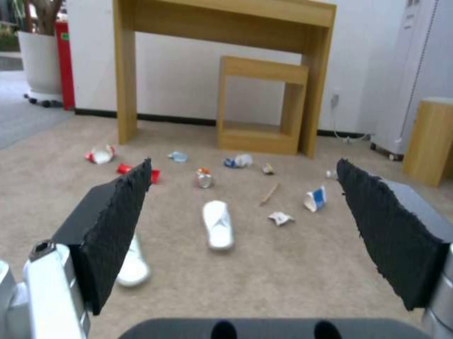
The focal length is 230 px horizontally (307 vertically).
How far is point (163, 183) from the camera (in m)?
1.099
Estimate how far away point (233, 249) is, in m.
0.771
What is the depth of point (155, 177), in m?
1.101
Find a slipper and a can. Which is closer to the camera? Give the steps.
Slipper: pixel (216, 217), depth ≈ 84.4 cm
Can: pixel (203, 174), depth ≈ 109.7 cm
Comparison: 84.4 < 109.7
Answer: slipper
